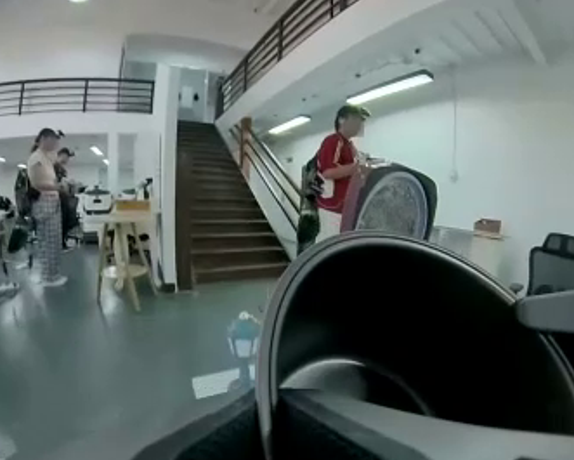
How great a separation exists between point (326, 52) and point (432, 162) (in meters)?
1.676

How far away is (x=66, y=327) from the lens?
1.448 meters

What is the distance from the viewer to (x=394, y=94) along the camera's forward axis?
320.9 centimetres

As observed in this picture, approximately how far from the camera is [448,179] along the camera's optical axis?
2704 millimetres

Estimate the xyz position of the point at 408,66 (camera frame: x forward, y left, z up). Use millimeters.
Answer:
(2750, -1430, 1943)

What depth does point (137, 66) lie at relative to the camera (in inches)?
178.73

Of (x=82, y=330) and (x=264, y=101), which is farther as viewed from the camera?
(x=264, y=101)

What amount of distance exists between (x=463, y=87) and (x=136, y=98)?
541.2 centimetres

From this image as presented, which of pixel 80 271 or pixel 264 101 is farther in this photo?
pixel 264 101

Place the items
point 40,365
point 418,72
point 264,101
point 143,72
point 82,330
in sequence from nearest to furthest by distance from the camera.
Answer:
point 40,365, point 82,330, point 418,72, point 264,101, point 143,72

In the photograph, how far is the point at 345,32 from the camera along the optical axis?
2234 mm

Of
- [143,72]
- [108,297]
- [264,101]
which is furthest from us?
[143,72]

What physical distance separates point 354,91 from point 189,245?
10.109 feet

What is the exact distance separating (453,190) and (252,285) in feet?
7.913

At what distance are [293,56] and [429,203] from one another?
3.229 metres

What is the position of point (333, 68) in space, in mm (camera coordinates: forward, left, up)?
(2703, -528, 1796)

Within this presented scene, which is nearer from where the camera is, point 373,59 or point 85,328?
point 85,328

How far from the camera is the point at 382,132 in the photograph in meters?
3.421

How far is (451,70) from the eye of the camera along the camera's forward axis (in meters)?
2.538

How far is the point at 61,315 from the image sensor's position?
158.6cm

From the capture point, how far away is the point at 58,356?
114.4cm

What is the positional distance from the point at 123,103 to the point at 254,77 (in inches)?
102.68

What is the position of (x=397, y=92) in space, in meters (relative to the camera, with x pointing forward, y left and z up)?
(3.170, -1.453, 1.815)
